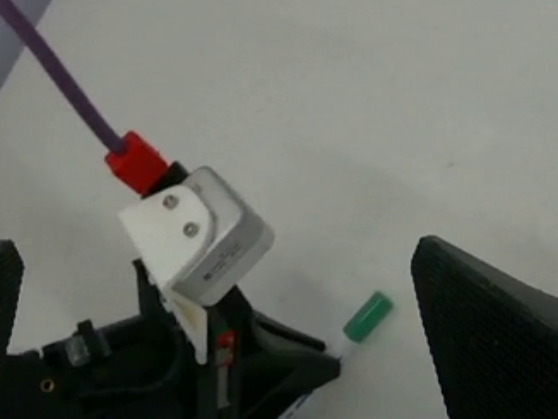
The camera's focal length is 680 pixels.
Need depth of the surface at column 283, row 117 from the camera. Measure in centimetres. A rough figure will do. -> 49
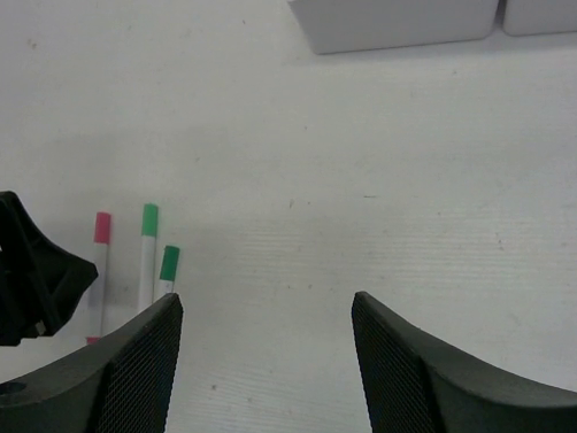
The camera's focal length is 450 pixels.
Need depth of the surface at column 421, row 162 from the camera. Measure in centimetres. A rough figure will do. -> 35
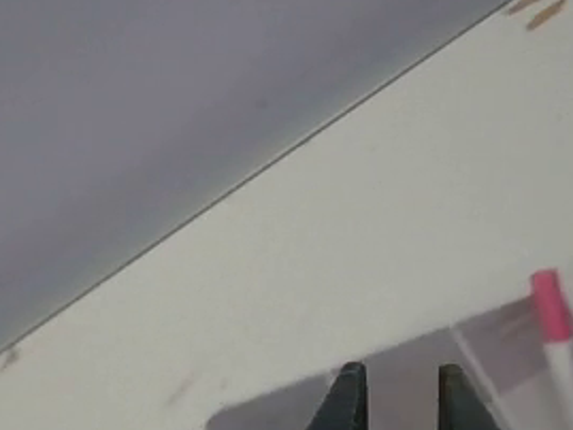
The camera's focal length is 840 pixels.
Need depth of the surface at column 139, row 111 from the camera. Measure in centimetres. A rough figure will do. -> 53
